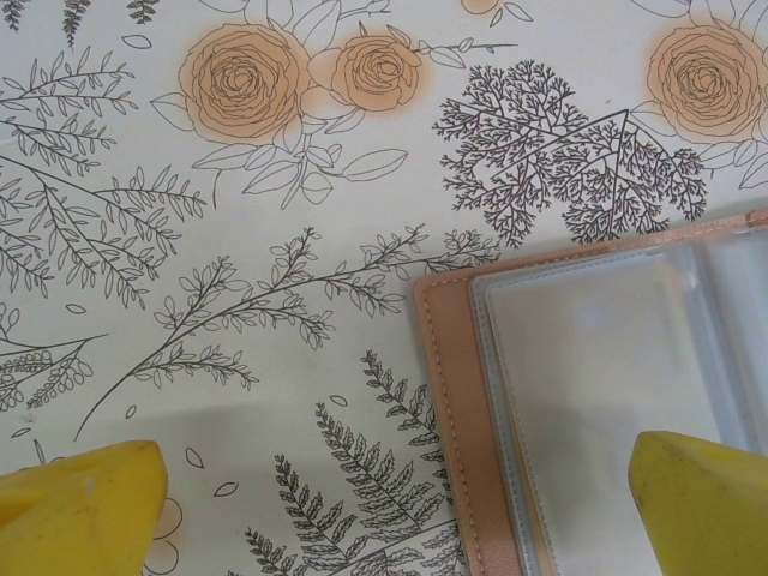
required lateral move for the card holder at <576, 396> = right
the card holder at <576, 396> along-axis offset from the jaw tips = 0.038m
